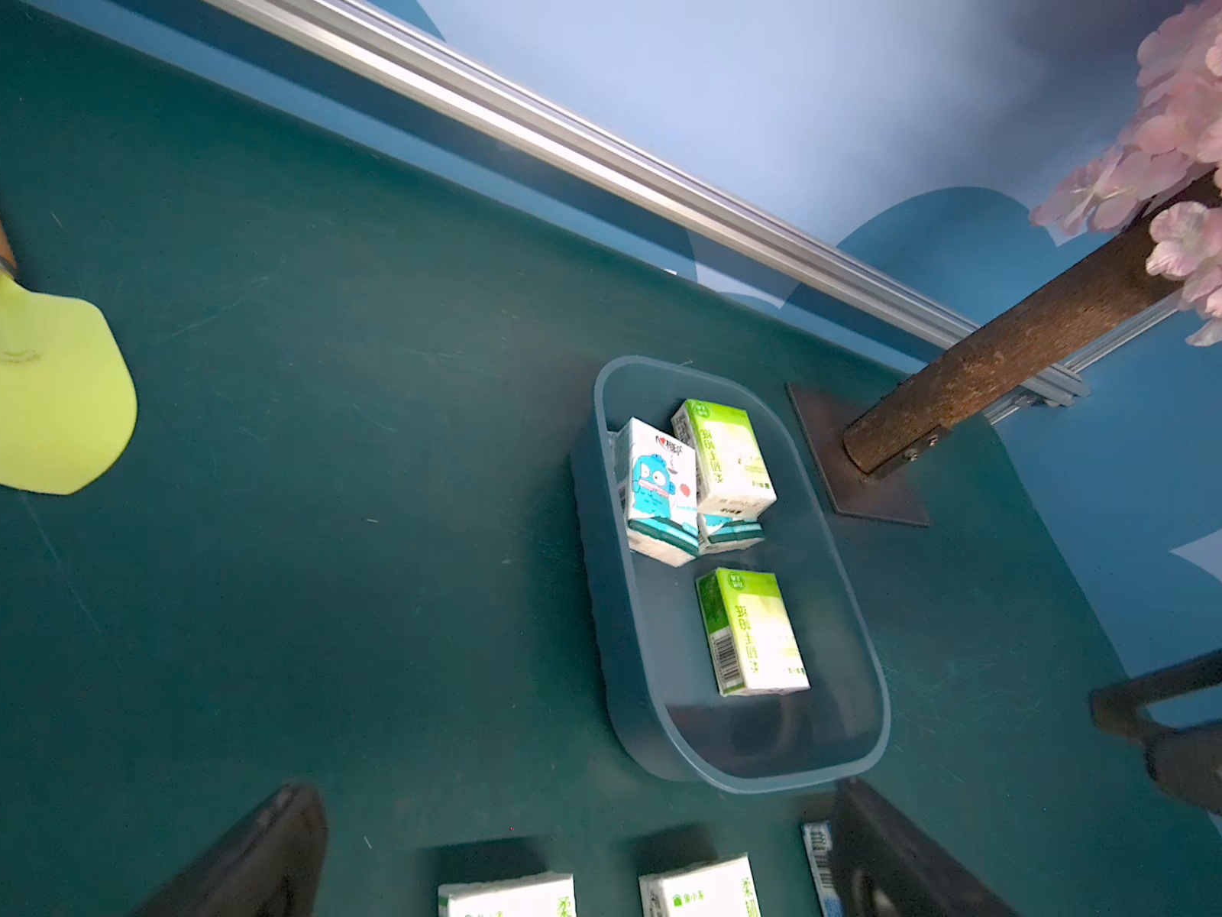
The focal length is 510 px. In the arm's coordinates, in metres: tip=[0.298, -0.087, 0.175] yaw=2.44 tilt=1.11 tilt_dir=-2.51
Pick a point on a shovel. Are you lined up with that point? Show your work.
Shovel: pixel (9, 361)
Spot straight below the gripper: (419, 817)
Offset right in the image: about -0.202 m
Offset up in the image: about 0.155 m
Image right, in the arm's axes = (cos(yaw), sin(yaw)) = (cos(2.44), sin(2.44)) = (-0.764, 0.645)
Image up, in the arm's axes = (-sin(yaw), cos(yaw)) = (-0.645, -0.764)
Move = offset right * image right + offset up * image up = -0.202 * (-0.764, 0.645) + 0.155 * (-0.645, -0.764) = (0.054, -0.249) m
Target = tip + move = (0.298, -0.087) + (0.054, -0.249) = (0.352, -0.336) m
Length of the move = sqrt(0.054^2 + (-0.249)^2) = 0.255 m
Lined up (within 0.02 m)? 0.255 >= 0.02, so no
